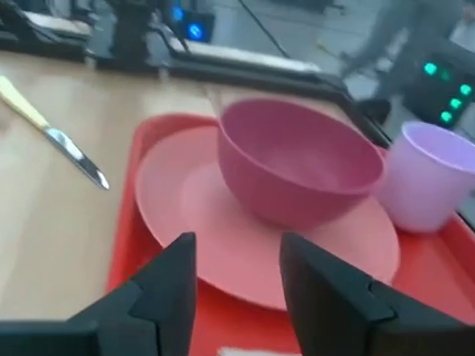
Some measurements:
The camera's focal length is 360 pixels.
1. Is the cream handle at <9, 93> still farther away than 10 cm along the line the tool tip is pointing? Return a boolean.
True
2. Which way and how far, horizontally and vertically, to line the fingers up with the cream handle at <9, 93> in cm?
23.5 left and 2.3 up
